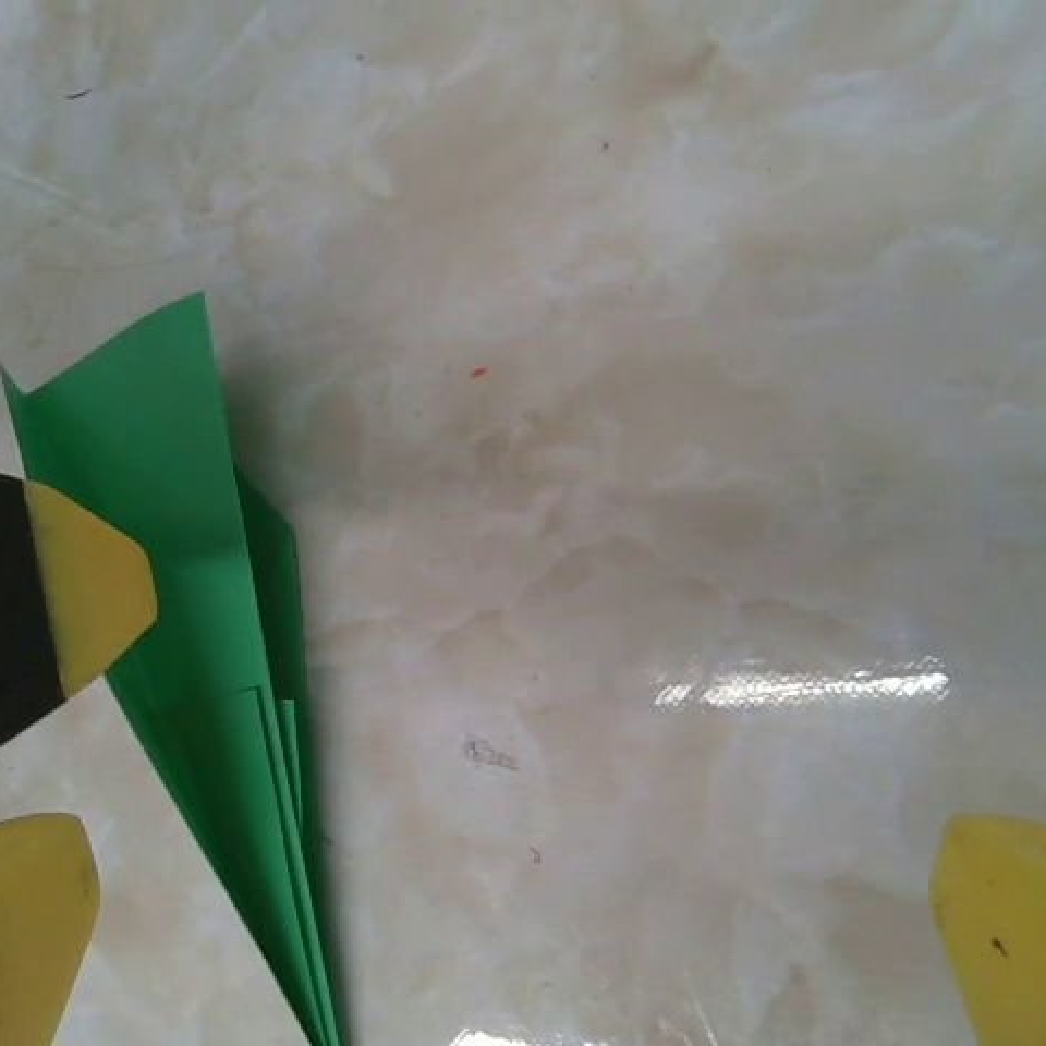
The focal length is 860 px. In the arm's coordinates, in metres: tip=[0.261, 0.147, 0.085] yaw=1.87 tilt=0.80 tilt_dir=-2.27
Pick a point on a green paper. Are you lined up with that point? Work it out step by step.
Green paper: at (125, 434)
Going straight down, the gripper lands at: (713, 793)
Offset right in the image ~ -0.129 m
Offset up in the image ~ 0.081 m
Image right, in the arm's axes = (cos(yaw), sin(yaw)) = (cos(1.87), sin(1.87)) = (-0.295, 0.956)
Image up, in the arm's axes = (-sin(yaw), cos(yaw)) = (-0.956, -0.295)
Move = offset right * image right + offset up * image up = -0.129 * (-0.295, 0.956) + 0.081 * (-0.956, -0.295) = (-0.039, -0.147) m
New position = tip + move = (0.261, 0.147) + (-0.039, -0.147) = (0.222, 0.000) m
Distance to move = sqrt((-0.039)**2 + (-0.147)**2) = 0.152 m
Lined up (within 0.02 m)? 0.152 >= 0.02, so no
